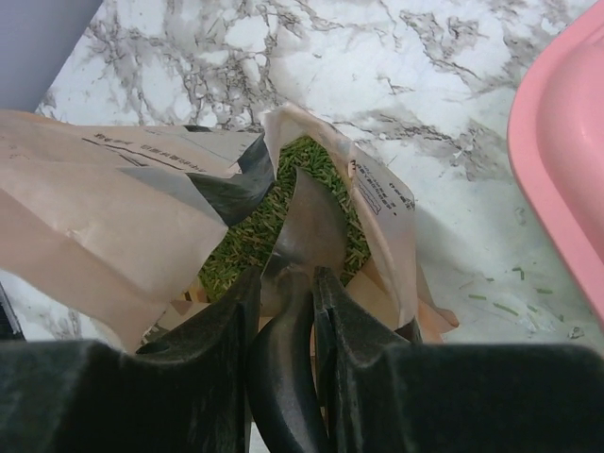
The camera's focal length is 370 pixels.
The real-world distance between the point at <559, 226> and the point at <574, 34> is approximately 9.3cm.
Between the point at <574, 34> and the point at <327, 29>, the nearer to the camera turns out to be the point at <574, 34>.
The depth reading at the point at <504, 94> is 26.5cm.
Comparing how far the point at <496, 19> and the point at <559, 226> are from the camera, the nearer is the point at <559, 226>.
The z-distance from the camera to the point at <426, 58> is 29.5cm.
